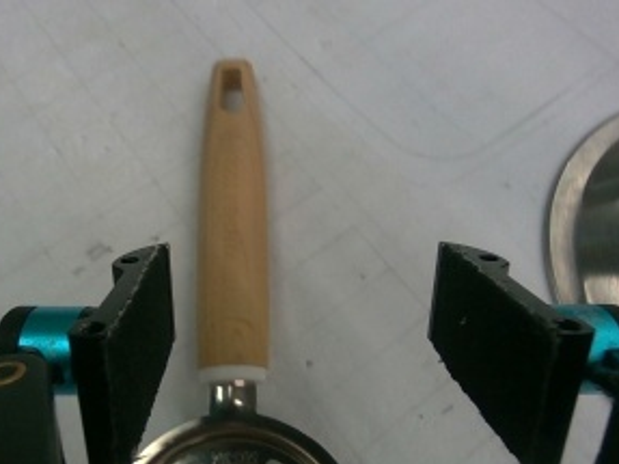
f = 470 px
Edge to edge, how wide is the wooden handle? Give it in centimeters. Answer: 2.2 cm, roughly.
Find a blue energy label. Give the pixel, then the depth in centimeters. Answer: I can't find the blue energy label in this picture.
